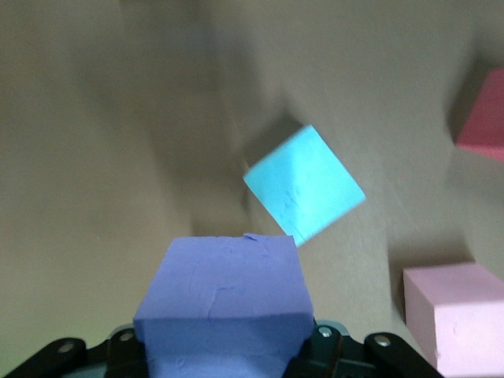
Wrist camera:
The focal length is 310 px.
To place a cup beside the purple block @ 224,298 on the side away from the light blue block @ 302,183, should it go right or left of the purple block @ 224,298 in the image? Left.
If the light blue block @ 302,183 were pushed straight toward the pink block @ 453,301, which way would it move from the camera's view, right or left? Right.
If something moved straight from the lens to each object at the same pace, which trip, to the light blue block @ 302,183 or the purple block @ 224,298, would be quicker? The purple block.
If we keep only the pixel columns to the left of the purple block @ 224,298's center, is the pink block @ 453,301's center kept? No.
